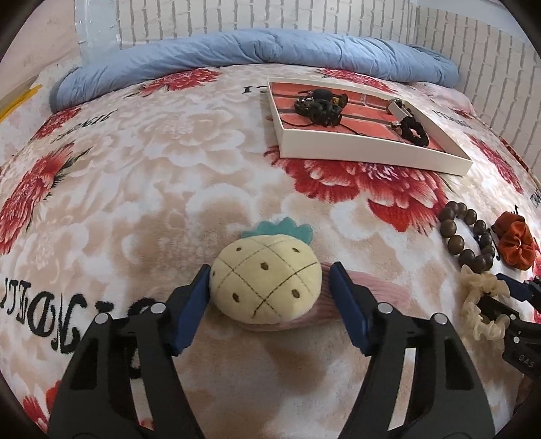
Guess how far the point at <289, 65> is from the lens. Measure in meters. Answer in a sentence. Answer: Judging by eye, the point at <289, 65> is 0.615 m from the camera.
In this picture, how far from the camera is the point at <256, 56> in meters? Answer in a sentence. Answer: The image puts the point at <256, 56> at a depth of 0.583 m.
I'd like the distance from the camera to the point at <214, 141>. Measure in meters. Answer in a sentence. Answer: The point at <214, 141> is at a depth of 0.230 m.
